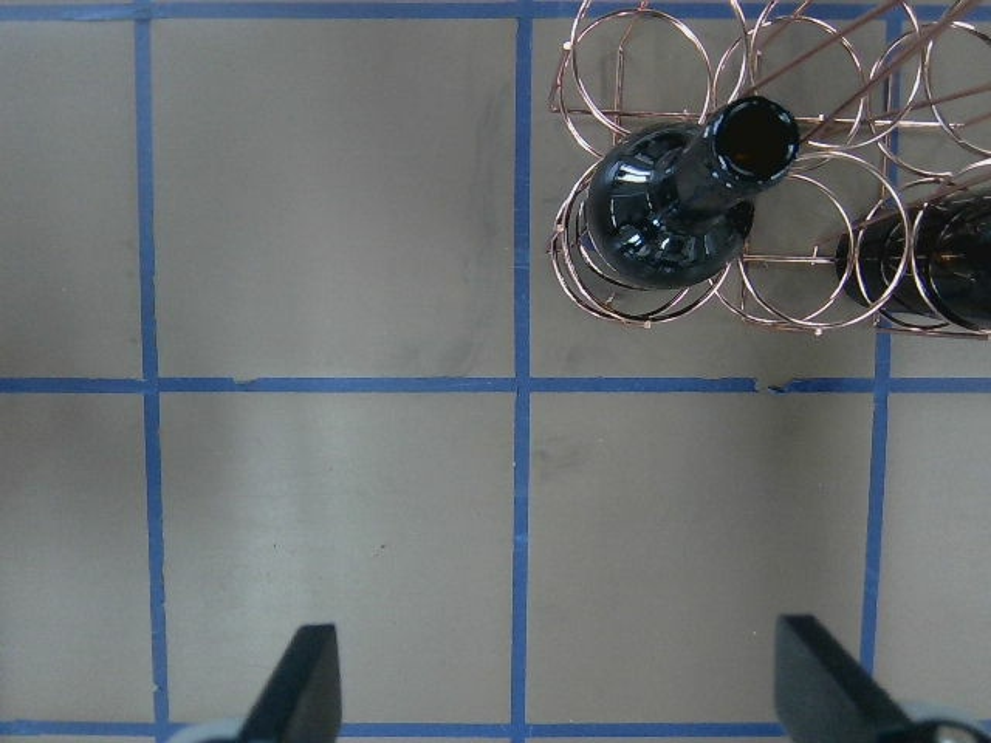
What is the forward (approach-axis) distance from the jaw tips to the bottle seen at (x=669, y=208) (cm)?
About 12.3 cm.

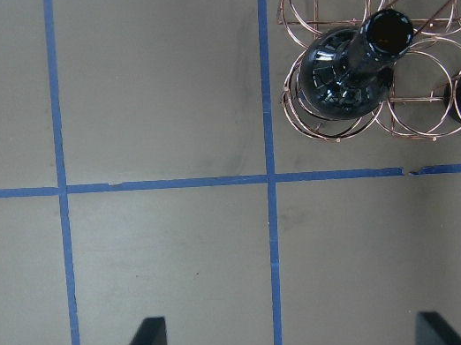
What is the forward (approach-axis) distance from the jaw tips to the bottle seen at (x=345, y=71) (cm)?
About 12.7 cm.

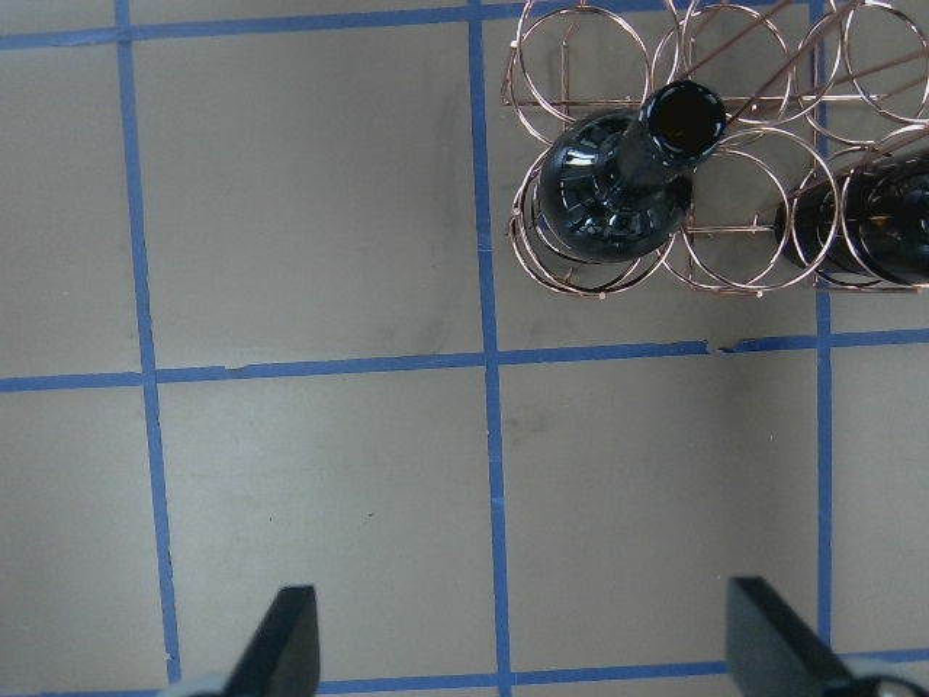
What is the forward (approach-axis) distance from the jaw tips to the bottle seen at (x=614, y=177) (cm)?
About 12.5 cm.

